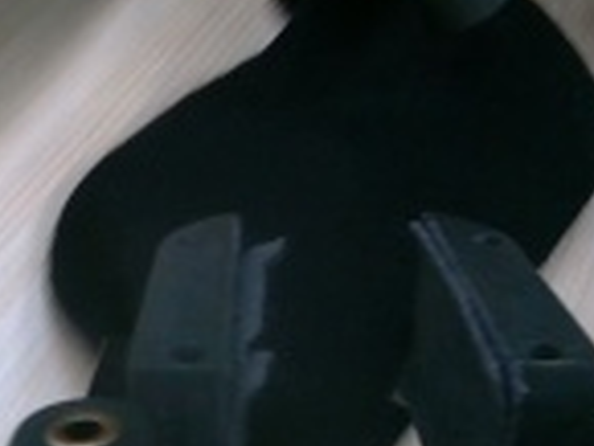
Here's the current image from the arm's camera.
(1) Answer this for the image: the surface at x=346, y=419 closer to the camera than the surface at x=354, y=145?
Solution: yep
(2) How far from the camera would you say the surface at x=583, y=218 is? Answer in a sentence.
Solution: The depth is 22.2cm.
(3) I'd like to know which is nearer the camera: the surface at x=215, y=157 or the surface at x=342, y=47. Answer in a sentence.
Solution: The surface at x=215, y=157 is the nearer one.
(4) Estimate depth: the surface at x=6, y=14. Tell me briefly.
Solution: 20.3cm or so.
